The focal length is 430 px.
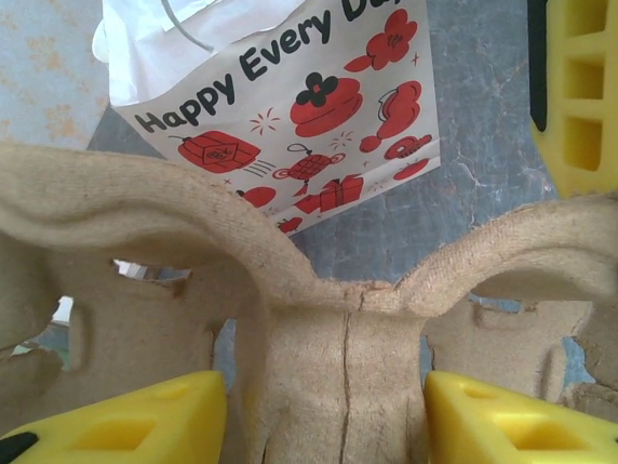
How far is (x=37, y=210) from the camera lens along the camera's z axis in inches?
2.93

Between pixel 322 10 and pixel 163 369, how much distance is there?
211 millimetres

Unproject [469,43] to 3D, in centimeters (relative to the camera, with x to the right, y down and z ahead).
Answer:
(19.7, -23.0, 51.4)

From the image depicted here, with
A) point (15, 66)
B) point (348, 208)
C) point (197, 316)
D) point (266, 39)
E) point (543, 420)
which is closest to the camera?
point (543, 420)

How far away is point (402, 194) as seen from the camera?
46.3 centimetres

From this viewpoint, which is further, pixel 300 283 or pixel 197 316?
pixel 197 316

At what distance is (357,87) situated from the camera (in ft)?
0.98

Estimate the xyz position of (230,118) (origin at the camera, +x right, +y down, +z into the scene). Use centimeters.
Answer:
(-5.1, -7.4, 28.0)

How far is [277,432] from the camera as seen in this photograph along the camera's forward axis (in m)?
0.08

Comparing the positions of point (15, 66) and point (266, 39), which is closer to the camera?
point (266, 39)

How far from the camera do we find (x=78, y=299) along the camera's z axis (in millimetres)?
111

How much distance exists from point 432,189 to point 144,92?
11.87 inches

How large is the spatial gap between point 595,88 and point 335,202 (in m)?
0.37

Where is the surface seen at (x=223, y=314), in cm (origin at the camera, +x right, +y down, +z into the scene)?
(-2.2, 2.1, 11.1)

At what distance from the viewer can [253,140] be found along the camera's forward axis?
1.003ft

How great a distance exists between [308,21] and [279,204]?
19.8cm

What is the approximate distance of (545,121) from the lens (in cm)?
9.2

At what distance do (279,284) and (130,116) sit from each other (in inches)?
8.83

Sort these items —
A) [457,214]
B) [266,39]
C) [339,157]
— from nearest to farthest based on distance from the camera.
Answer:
[266,39] → [339,157] → [457,214]

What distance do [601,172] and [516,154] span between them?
0.40 meters

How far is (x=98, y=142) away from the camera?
25.58 inches

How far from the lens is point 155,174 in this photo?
0.239ft

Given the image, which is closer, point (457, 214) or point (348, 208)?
point (457, 214)
